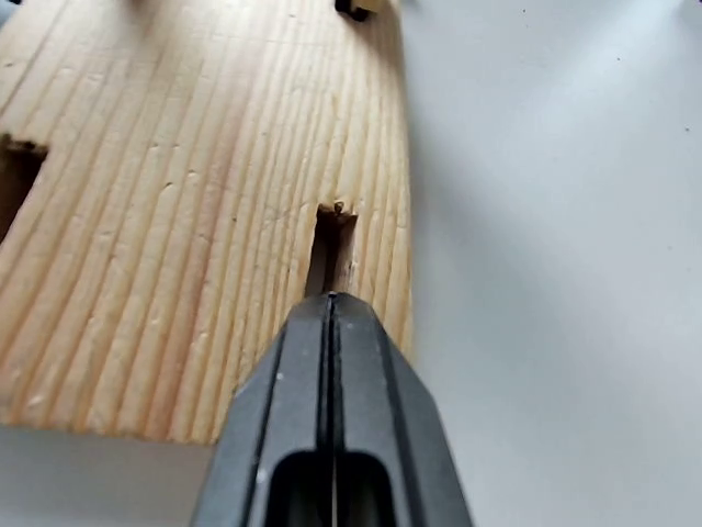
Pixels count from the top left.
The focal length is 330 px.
Input: What depth does the camera see point column 691, row 396 at? Answer in cm. Answer in JSON.
Output: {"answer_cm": 12.4}
Input: Check whether the distance from the camera to point column 392, row 247 is below 14 centimeters. Answer in JSON.
Output: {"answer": true}
Input: Checking: how far is point column 17, row 243 from my camera right now? Answer in cm. Answer in JSON.
Output: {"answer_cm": 8.0}
Input: How far away does point column 229, row 269 sit from the point where this was shot? Answer in cm. Answer in JSON.
Output: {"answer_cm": 9.2}
Input: What's the z-distance of point column 227, row 382 from the camera? Answer in cm. Answer in JSON.
Output: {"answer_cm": 8.3}
Input: What distance is point column 330, row 259 from the camera at? Answer in cm. Answer in JSON.
Output: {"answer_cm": 11.5}
Input: Between point column 349, row 111 and point column 229, row 269, how far is it? Answer in cm. Answer in JSON.
Output: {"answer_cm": 7.3}
